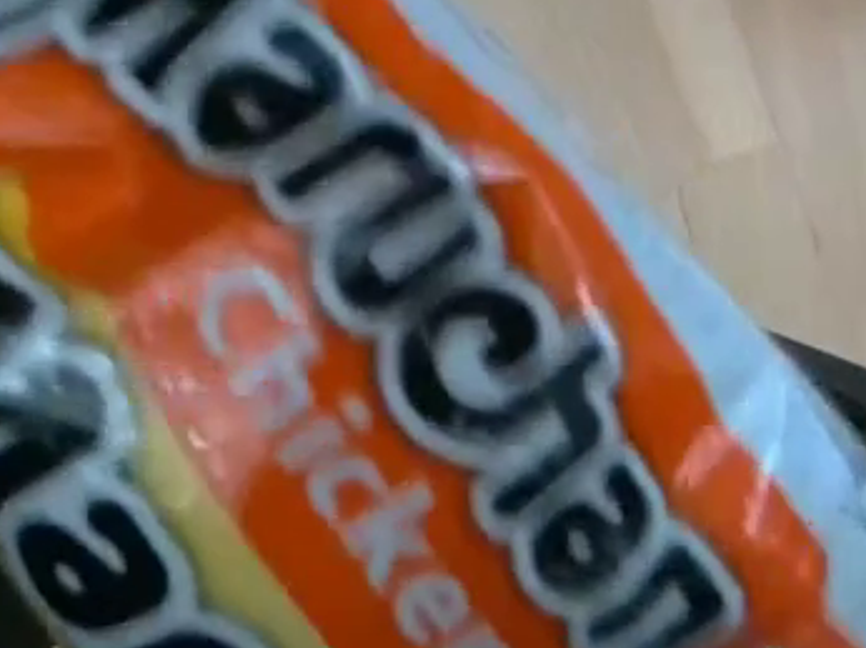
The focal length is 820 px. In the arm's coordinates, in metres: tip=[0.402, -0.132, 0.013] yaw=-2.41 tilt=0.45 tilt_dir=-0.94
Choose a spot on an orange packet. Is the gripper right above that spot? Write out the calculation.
Orange packet: pixel (281, 261)
Going straight down, the gripper lands at: (407, 378)
Offset right in the image ≈ -0.016 m
Offset up in the image ≈ 0.012 m
Image right, in the arm's axes = (cos(yaw), sin(yaw)) = (cos(-2.41), sin(-2.41)) = (-0.744, -0.668)
Image up, in the arm's axes = (-sin(yaw), cos(yaw)) = (0.668, -0.744)
Move = offset right · image right + offset up · image up = -0.016 · (-0.744, -0.668) + 0.012 · (0.668, -0.744) = (0.020, 0.002) m
Target = tip + move = (0.402, -0.132) + (0.020, 0.002) = (0.422, -0.130) m
Distance to move = √(0.020² + 0.002²) = 0.02010 m
Lined up (within 0.02 m)? 0.02010 ≥ 0.02, so no
